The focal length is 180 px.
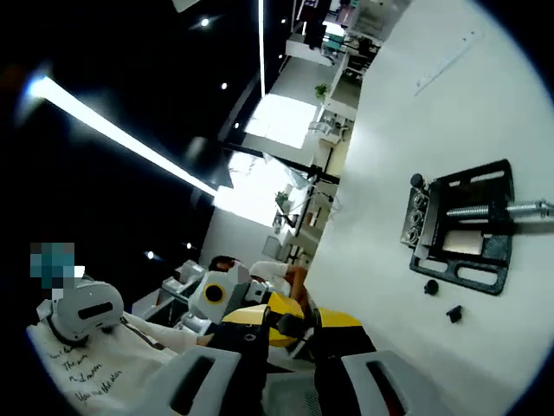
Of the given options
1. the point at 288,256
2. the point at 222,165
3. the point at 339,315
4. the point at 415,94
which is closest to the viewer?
the point at 339,315

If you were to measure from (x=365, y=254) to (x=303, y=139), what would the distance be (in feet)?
16.119

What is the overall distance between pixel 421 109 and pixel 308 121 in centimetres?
512.1

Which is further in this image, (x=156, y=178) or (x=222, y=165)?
(x=156, y=178)

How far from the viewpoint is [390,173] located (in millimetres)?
362

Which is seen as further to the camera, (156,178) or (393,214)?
(156,178)

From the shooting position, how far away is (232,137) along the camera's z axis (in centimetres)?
430.8

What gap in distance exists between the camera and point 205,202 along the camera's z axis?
4440 mm

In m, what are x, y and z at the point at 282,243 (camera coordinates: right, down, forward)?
(-0.047, 0.297, 2.252)

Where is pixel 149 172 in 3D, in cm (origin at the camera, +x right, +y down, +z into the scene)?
(-215.9, -74.1, 222.1)

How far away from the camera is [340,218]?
23.75 inches

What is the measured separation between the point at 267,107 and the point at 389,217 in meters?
5.485

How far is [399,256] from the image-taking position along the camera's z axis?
0.257 m

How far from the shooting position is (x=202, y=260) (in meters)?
4.623

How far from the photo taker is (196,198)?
3742 mm

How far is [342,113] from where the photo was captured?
370.2 centimetres

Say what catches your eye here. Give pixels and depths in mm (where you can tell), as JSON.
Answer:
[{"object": "loose stopper", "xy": [431, 288], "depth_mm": 157}, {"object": "vise", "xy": [498, 251]}]

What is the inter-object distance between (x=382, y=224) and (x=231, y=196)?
455.6 cm
